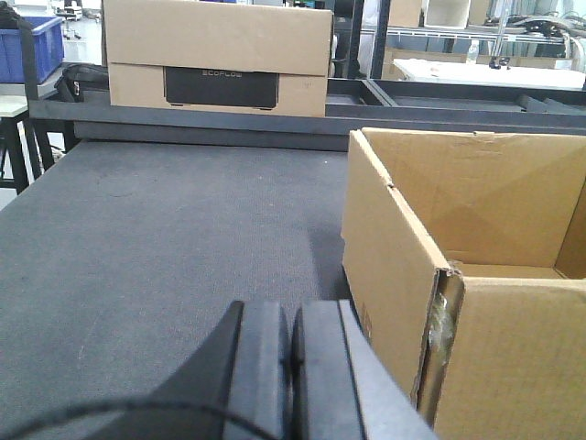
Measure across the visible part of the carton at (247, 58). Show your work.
Real span ≈ 44.2 cm
Opposite edges: (108, 50), (327, 63)
Apparent span = √((327 - 108)² + (63 - 50)²) = 219 px
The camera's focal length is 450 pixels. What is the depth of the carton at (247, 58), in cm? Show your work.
Depth = focal length · real span / apparent span = 450 · 44.2 / 219 = 90.8 cm
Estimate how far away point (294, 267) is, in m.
0.59
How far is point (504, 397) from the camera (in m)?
0.29
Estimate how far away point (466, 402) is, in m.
0.30
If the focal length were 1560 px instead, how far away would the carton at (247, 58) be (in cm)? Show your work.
Depth = focal length · real span / apparent span = 1560 · 44.2 / 219 = 314.8 cm
